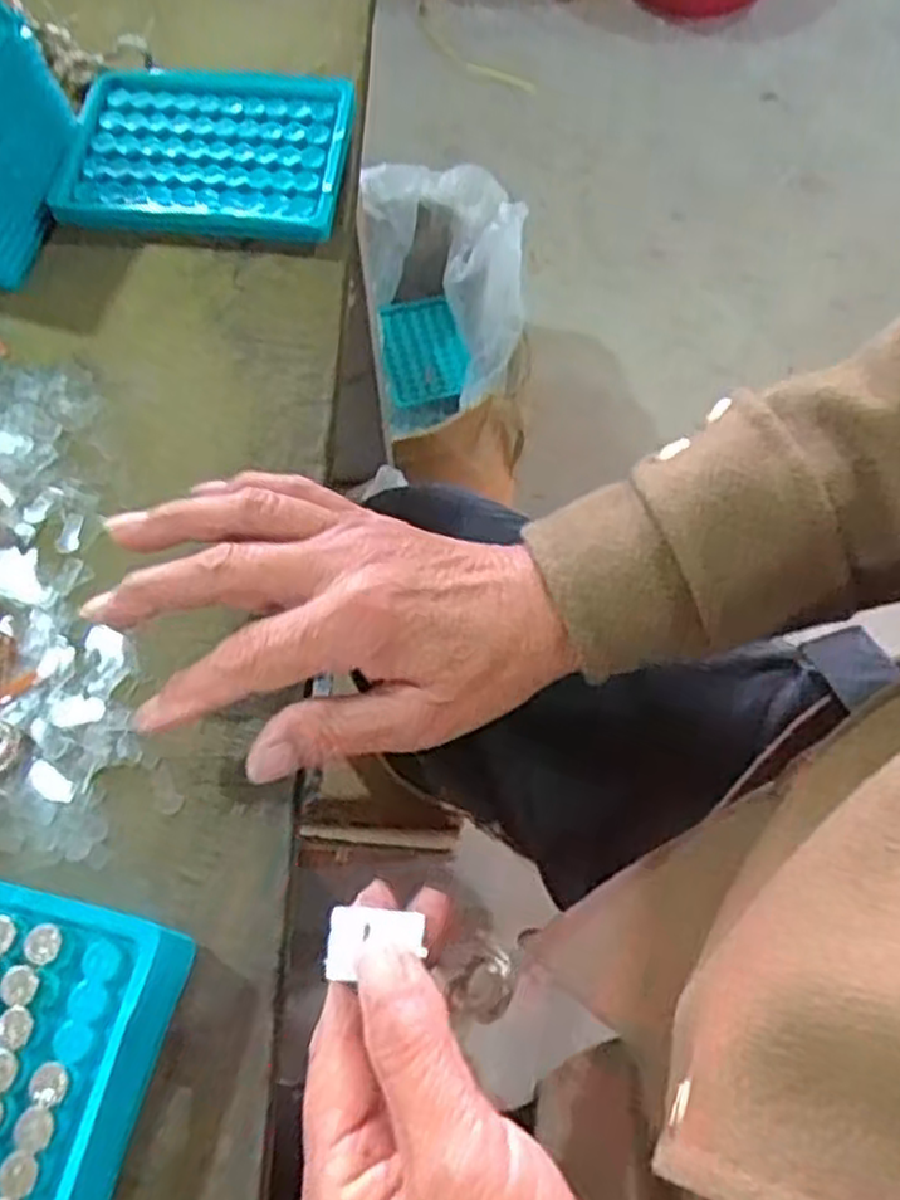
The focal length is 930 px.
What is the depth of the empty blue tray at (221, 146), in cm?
45.6
